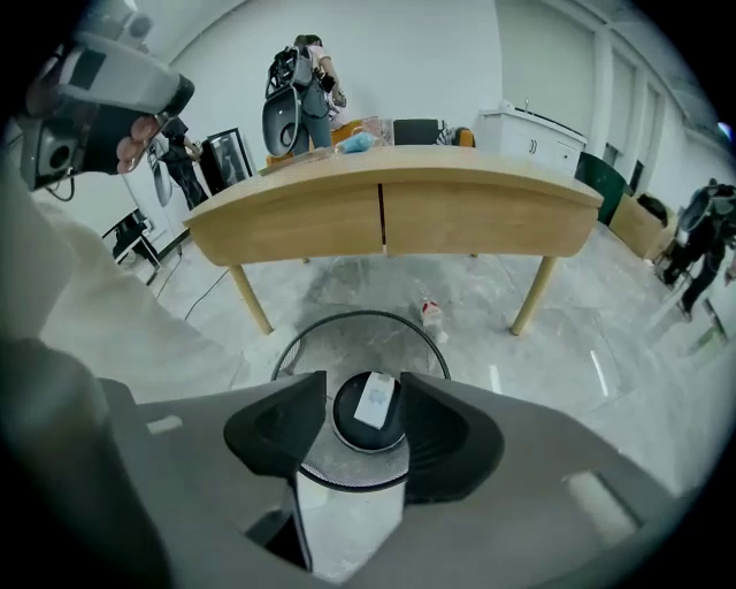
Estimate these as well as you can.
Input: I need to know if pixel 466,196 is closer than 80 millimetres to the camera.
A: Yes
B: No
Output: B
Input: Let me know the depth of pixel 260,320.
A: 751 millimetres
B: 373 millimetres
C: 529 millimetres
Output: C
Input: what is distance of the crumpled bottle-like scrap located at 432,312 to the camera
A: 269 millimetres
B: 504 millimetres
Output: B
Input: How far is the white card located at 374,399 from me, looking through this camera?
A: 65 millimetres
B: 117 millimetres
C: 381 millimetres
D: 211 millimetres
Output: C
